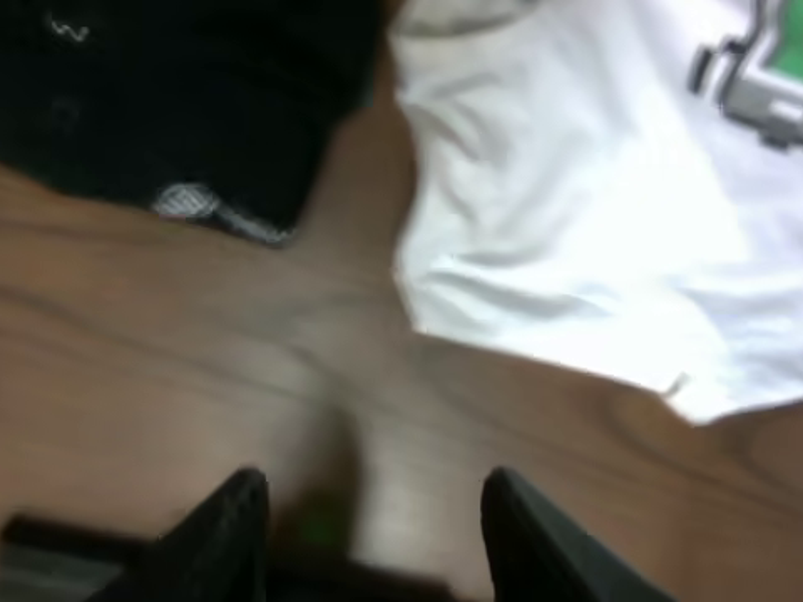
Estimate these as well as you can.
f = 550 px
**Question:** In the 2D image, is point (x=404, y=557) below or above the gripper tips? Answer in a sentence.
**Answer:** In the 2D image, point (x=404, y=557) is below the gripper tips.

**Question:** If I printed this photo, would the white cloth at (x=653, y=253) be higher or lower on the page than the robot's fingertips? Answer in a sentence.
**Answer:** The white cloth at (x=653, y=253) is higher in the photo.

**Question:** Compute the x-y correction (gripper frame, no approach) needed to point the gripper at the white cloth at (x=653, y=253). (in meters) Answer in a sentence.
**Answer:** In gripper coordinates, pointing the fingers straight at the white cloth at (x=653, y=253) calls for a shift of 0.160 m right and 0.040 m down.

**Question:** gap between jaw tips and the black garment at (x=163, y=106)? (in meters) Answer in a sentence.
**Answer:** The distance from the fingertips to the black garment at (x=163, y=106) is 0.216 m.

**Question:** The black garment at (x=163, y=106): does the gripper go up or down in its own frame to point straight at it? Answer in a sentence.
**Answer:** To aim directly at the black garment at (x=163, y=106), the end effector must shift, in its own frame, up.

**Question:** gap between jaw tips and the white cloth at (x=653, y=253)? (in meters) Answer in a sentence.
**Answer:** The distance from the fingertips to the white cloth at (x=653, y=253) is 0.277 m.

